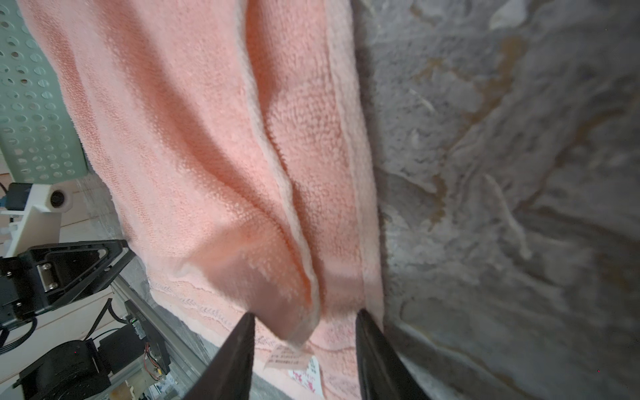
Depth reading at the spot at pixel (257, 136) in centimetres? Just the number.

8.7

whats closer to the camera the spot at pixel (81, 226) or the spot at pixel (372, 344)

spot at pixel (372, 344)

How far is the spot at pixel (130, 353) located from the spot at pixel (436, 368) in centimetres? Just the number.

51.4

what's the real distance the spot at pixel (257, 136) to the spot at pixel (372, 344)
Measure in centimetres. Just the number.

8.0

checking depth order, the spot at pixel (240, 159) or the spot at pixel (130, 353) nearer the camera?

spot at pixel (240, 159)

quick check: the spot at pixel (137, 109) or the spot at pixel (436, 368) closer to cam?

spot at pixel (436, 368)

